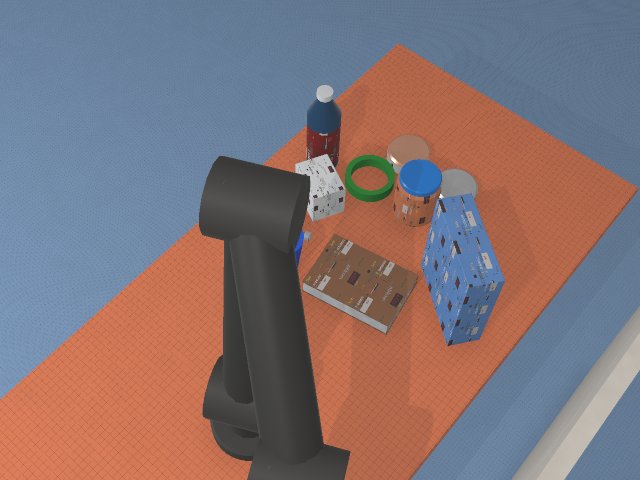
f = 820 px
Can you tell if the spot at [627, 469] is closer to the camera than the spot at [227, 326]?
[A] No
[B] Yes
A

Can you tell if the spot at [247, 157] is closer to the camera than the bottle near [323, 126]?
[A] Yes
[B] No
B

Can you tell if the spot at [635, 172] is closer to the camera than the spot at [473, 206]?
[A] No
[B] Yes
A

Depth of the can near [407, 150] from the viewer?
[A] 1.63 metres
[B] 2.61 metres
A

